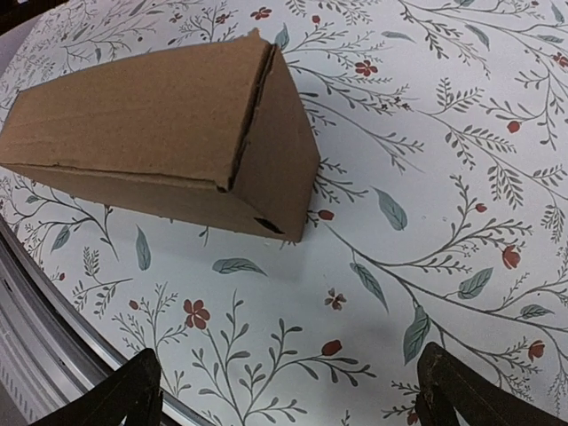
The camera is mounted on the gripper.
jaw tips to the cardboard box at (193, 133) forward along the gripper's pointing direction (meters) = 0.021
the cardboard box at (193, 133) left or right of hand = left
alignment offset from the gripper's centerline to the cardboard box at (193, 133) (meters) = 0.027 left, 0.073 up
